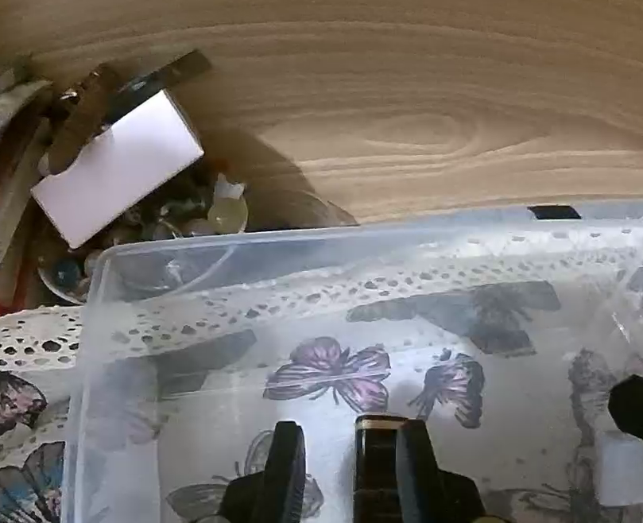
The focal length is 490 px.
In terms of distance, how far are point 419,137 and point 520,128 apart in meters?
0.078

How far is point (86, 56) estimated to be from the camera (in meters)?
0.216

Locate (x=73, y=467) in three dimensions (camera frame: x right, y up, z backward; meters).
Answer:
(-0.064, -0.050, -0.104)

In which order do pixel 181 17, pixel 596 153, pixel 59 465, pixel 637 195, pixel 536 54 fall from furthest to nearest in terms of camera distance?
pixel 637 195 → pixel 596 153 → pixel 536 54 → pixel 181 17 → pixel 59 465

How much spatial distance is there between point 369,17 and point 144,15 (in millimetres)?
117

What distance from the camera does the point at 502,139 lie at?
0.314 metres

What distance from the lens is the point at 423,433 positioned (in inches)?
4.16

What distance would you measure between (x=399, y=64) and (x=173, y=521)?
0.256 metres

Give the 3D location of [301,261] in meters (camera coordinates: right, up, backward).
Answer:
(-0.008, 0.000, -0.193)

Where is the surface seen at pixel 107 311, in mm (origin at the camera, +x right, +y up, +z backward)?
(-72, -15, -152)

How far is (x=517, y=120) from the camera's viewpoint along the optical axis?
0.306 meters

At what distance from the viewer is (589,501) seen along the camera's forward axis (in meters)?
0.167

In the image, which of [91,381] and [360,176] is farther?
[360,176]

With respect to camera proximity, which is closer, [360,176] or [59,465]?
[59,465]

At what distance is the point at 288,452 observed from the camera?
0.098m

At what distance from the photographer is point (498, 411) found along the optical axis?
0.203m

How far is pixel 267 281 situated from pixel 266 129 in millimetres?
109

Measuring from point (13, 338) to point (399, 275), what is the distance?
0.193m

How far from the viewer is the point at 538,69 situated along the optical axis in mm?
281

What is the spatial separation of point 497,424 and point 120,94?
0.216 meters

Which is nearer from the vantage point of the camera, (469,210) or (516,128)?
(516,128)

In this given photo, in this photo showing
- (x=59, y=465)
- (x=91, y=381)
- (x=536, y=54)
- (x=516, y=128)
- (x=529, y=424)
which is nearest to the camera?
(x=91, y=381)

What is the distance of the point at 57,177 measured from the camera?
0.587 ft
